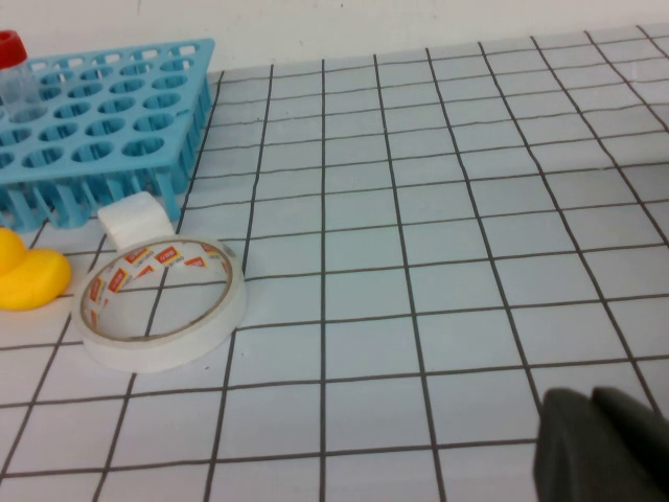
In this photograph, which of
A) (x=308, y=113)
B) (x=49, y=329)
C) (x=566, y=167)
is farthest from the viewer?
(x=308, y=113)

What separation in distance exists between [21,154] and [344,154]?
21.6 centimetres

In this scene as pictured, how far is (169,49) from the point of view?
0.518m

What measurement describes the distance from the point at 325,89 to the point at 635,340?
1.103 ft

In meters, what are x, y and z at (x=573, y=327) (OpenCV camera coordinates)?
(0.124, 0.034, 0.319)

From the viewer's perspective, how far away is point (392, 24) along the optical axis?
1.892 ft

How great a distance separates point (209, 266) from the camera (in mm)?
376

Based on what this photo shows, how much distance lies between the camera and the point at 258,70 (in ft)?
1.918

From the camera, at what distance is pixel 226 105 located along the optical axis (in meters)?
0.540

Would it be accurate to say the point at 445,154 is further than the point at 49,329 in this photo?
Yes

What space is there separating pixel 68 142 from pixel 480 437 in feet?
1.009

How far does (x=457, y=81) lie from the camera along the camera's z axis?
0.533 metres

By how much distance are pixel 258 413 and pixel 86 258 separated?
6.74 inches

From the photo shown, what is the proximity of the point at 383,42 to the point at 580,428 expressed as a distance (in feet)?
1.776

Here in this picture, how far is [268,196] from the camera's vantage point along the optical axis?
43.2 centimetres

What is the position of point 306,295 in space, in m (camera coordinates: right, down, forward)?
(-0.011, 0.020, 0.355)

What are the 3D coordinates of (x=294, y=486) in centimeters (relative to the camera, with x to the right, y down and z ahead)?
(-1.4, 9.5, 26.7)

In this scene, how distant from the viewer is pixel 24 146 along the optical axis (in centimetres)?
41.1

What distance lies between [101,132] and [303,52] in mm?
233

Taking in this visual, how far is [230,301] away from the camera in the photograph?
1.089 ft

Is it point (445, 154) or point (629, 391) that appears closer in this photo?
point (629, 391)

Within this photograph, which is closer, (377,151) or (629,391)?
(629,391)

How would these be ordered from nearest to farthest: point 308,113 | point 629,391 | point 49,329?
point 629,391 → point 49,329 → point 308,113
